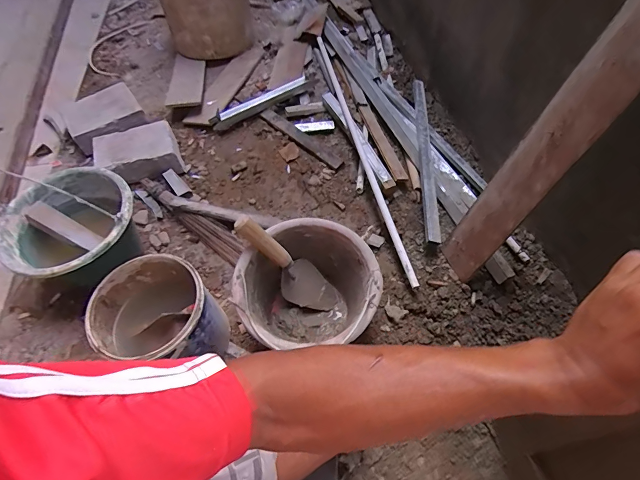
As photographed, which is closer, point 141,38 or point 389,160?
point 389,160

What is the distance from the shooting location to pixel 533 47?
2.352 feet

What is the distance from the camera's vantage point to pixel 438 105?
1.096m

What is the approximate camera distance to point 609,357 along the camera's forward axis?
23.4 cm

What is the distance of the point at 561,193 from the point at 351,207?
45.4 centimetres

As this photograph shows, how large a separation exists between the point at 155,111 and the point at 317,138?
19.19 inches

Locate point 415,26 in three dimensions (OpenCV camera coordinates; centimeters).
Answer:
(29.9, -66.4, 116.6)

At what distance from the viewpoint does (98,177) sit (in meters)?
0.829

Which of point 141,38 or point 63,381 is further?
point 141,38

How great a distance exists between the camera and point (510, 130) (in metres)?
0.850

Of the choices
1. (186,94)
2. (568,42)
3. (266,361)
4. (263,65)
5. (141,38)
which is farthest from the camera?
(141,38)

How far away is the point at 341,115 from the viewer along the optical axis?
3.407 feet

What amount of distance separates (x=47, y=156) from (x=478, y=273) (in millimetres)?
1155

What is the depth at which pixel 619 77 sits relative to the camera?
0.475 meters

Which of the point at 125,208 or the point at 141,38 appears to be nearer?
the point at 125,208

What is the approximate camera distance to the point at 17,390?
197mm

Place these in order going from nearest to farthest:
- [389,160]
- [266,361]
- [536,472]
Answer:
[266,361]
[536,472]
[389,160]

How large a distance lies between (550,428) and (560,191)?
47.4 cm

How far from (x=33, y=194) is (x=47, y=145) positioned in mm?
397

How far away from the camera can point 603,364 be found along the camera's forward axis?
0.237 m

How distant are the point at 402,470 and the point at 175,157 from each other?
86.0 cm

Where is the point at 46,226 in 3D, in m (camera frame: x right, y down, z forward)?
(-0.548, -0.027, 0.797)

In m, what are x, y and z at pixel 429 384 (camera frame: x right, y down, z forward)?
(0.080, 0.106, 0.273)
